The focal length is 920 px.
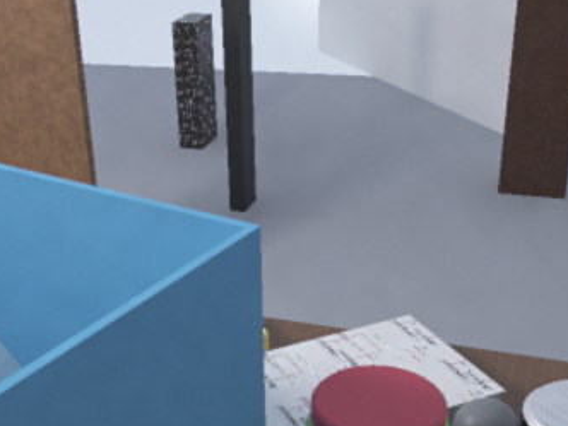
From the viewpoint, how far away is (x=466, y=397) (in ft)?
2.116

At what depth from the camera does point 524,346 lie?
100.47 inches

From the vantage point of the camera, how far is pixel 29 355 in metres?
0.578

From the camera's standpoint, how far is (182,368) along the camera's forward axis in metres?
0.410

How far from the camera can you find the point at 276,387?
2.155 ft
